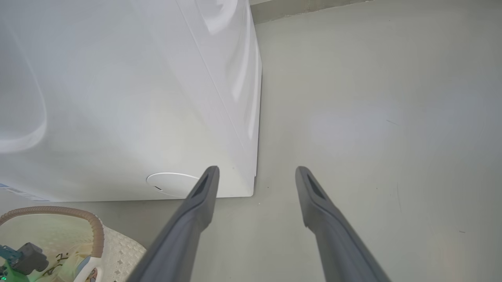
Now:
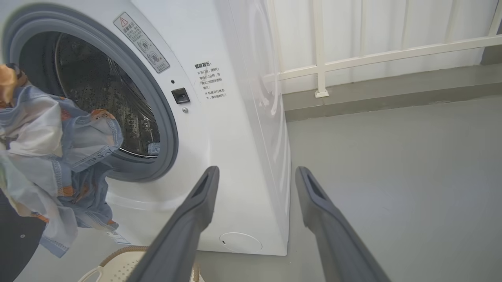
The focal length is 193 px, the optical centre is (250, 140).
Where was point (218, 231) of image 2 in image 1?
[142, 173]
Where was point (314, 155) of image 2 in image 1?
[293, 62]
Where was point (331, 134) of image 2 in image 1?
[316, 33]
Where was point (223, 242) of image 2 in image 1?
[157, 187]
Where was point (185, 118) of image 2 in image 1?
out of view
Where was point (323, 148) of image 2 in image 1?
[305, 52]
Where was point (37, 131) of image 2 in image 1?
out of view
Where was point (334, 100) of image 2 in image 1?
out of view
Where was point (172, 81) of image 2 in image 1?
out of view
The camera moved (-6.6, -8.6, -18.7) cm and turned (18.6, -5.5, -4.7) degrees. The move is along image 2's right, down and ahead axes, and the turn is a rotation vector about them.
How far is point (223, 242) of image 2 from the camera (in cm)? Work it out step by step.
Match in image 1: (157, 187)
Lens distortion: small
With the camera's turn undone = (157, 187) rotated by (-18.6, 5.5, 4.7) degrees = (162, 249)
Parallax in x = 162 - 223 = -61 px
Pixels from centre = 162 - 250 = -88 px
Depth = (focal length · move right - pixels from centre · move ahead) / parallax = (193 · (-6.6) - (-88) · (-18.7)) / (-61) = (-1273.8 - 1645.6) / (-61) = -2919.4 / (-61) = 47.9 cm
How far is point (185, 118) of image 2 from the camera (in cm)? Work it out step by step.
Match in image 1: out of view, so can't triangulate
Depth ≈ 30.4 cm
